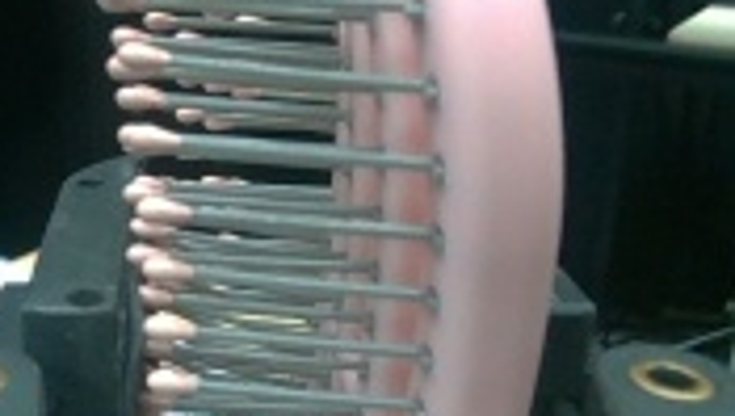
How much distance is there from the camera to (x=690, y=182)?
181.0 cm

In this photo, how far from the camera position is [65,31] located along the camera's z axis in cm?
142.8

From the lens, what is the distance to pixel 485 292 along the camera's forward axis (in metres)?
0.067

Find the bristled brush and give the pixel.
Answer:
[333,149]

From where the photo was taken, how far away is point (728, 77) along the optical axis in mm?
1055

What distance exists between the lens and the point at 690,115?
5.816 ft

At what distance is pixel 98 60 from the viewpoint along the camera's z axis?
1418mm

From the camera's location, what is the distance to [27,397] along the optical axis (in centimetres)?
6.7

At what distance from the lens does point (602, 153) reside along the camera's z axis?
172.4 cm

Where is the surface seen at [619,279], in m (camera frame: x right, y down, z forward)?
(0.461, 0.132, 1.847)
